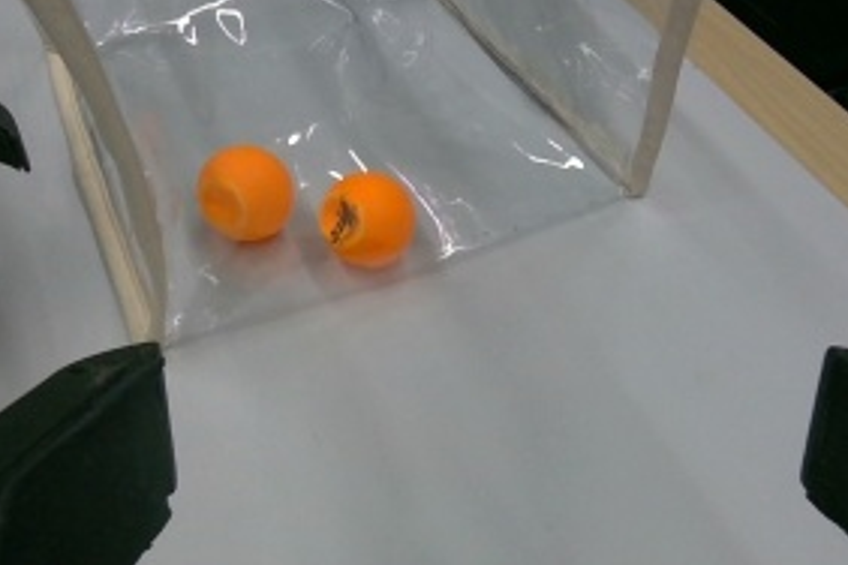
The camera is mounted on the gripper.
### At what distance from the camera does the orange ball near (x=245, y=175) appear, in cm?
The orange ball near (x=245, y=175) sits about 27.0 cm away.

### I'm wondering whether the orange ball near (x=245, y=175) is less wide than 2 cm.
no

